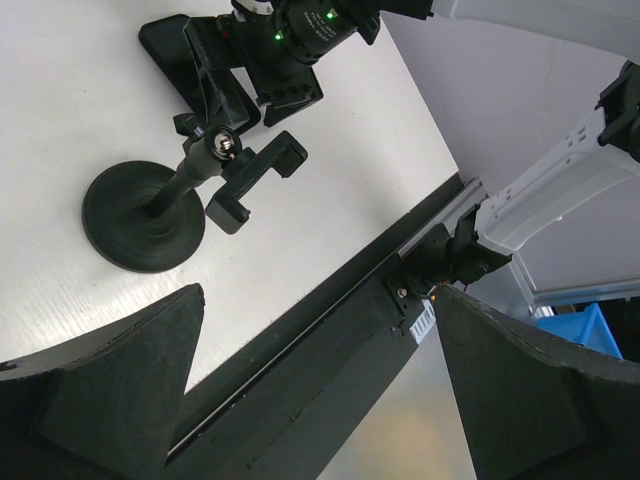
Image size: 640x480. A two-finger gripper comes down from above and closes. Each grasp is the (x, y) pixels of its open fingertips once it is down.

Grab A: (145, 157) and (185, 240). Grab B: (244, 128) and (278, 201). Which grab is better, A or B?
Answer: B

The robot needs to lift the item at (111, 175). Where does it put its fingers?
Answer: [[172, 102], [269, 194]]

